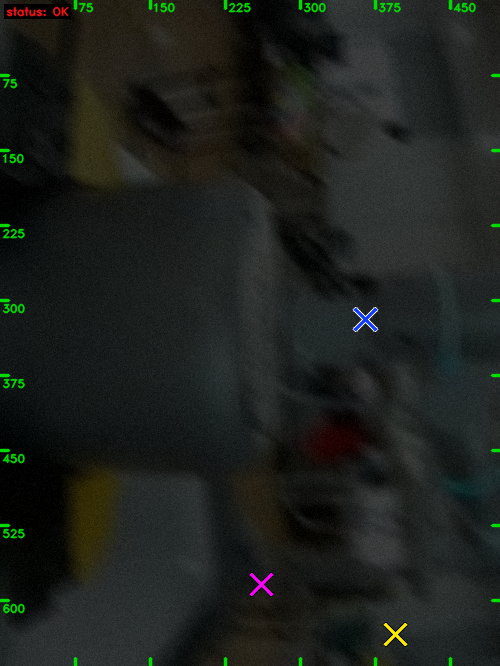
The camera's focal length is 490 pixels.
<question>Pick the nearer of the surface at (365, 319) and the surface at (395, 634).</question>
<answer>surface at (365, 319)</answer>
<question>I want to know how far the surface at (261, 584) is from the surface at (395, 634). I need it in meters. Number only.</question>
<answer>3.41</answer>
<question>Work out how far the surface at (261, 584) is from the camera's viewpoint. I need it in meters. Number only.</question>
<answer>2.16</answer>
